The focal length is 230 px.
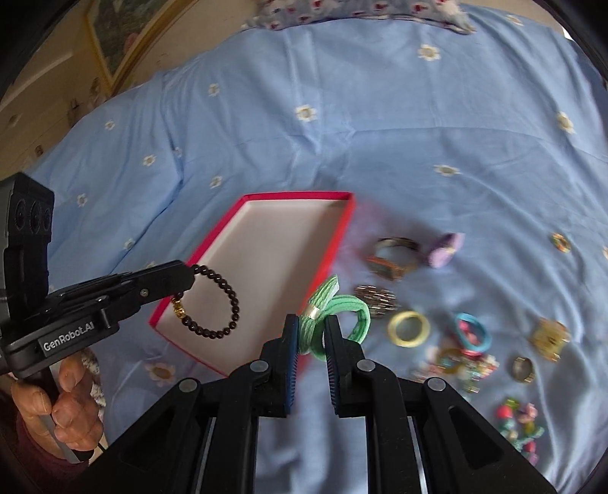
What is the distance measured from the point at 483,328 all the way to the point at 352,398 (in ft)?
0.559

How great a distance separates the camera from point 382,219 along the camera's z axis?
1.004 feet

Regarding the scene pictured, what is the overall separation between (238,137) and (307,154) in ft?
0.737

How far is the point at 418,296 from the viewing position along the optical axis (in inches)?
8.46

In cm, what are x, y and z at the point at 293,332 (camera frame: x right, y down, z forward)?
(-0.7, 3.3, 10.4)

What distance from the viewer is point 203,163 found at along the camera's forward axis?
65.7 cm

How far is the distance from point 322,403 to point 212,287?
0.226 metres

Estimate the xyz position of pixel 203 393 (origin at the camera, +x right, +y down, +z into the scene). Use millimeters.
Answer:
(-37, 46, 66)

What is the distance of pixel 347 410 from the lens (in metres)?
0.065

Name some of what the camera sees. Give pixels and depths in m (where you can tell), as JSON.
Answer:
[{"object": "watch", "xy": [391, 258]}, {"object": "purple bow clip", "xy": [447, 245], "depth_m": 0.213}, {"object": "small coloured ring", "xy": [561, 242]}, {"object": "yellow ring-shaped hair tie", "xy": [409, 329]}, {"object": "blue flowered bedsheet", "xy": [418, 125], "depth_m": 0.371}, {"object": "dark bead bracelet", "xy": [219, 304]}]

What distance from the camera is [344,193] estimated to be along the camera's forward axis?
1.100 feet

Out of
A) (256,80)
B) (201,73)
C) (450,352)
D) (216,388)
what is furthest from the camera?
(201,73)

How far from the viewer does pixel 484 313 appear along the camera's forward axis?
0.561 feet

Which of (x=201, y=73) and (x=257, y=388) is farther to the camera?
(x=201, y=73)

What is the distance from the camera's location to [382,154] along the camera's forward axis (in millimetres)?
406

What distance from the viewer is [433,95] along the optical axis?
1.096 ft

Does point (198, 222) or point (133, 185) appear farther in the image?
point (133, 185)

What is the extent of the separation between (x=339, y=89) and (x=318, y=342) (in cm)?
52.1
